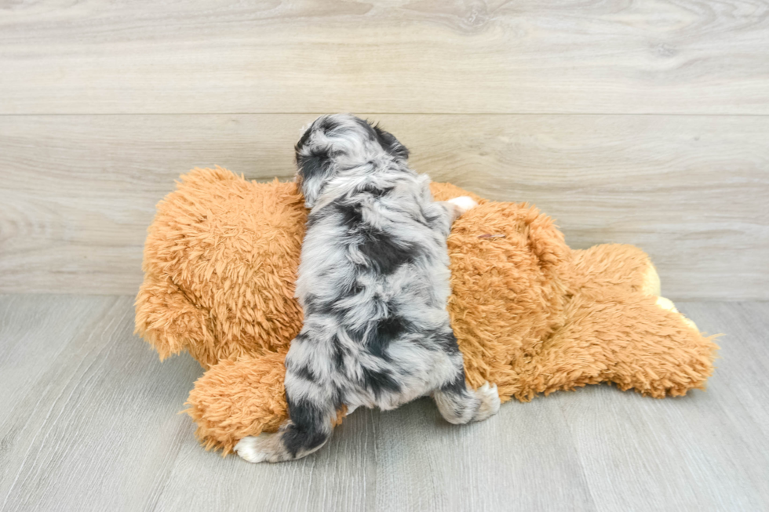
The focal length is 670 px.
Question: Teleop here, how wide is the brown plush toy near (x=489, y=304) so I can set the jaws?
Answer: 7.9 inches

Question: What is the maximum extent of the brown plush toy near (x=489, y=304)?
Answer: 18.1 inches

